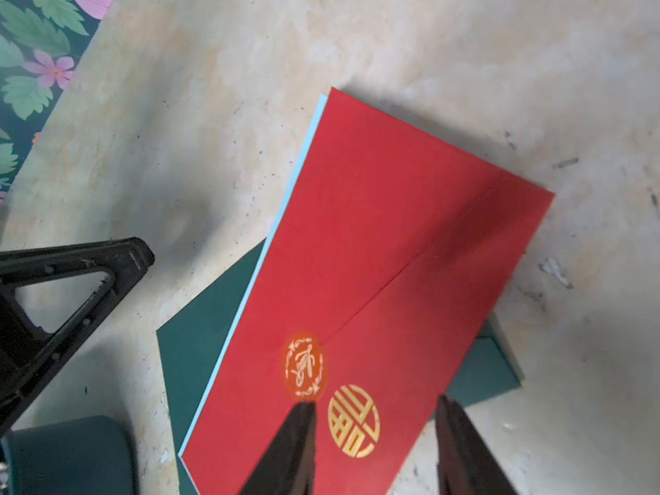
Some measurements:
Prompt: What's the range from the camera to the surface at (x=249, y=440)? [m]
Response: It's 0.193 m away.

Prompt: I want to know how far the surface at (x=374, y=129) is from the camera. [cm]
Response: Estimated at 15.1 cm.

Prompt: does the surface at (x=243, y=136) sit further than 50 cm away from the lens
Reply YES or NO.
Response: NO.

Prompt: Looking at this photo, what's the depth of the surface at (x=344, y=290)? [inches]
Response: About 6.2 in from the camera.

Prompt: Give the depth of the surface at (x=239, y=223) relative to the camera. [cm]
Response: 22.4 cm or so.

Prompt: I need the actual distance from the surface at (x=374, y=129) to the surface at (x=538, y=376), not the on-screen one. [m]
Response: Estimated: 0.107 m.

